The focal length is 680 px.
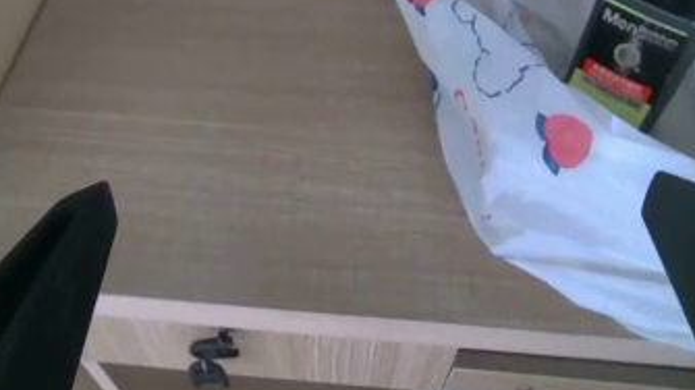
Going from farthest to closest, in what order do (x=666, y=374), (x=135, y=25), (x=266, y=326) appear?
(x=135, y=25), (x=666, y=374), (x=266, y=326)

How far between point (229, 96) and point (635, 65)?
251 mm

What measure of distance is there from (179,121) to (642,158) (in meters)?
0.277

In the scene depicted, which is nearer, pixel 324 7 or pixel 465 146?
pixel 465 146

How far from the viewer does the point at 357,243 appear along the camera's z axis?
394 millimetres

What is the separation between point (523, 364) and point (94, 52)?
1.207 ft

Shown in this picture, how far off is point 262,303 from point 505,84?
17.0 centimetres

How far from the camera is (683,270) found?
4.74 inches

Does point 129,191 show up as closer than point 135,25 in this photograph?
Yes

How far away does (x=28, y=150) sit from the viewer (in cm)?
42.5

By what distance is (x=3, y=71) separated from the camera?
460 mm

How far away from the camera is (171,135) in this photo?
0.436 meters

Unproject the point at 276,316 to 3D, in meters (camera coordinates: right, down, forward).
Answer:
(-0.038, 0.067, 0.371)

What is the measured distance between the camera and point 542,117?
32.9 centimetres

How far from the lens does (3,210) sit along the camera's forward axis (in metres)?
0.398

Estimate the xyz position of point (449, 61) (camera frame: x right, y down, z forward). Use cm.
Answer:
(5.6, -7.2, 38.1)

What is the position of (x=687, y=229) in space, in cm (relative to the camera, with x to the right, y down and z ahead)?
(5.8, 0.6, 11.9)

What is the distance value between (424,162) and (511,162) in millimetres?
97

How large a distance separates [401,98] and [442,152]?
52 mm

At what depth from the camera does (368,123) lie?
0.450 meters

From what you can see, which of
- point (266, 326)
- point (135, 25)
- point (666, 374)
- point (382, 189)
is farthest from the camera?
point (135, 25)

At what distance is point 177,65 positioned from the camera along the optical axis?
0.474m

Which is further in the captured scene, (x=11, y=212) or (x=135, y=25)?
(x=135, y=25)
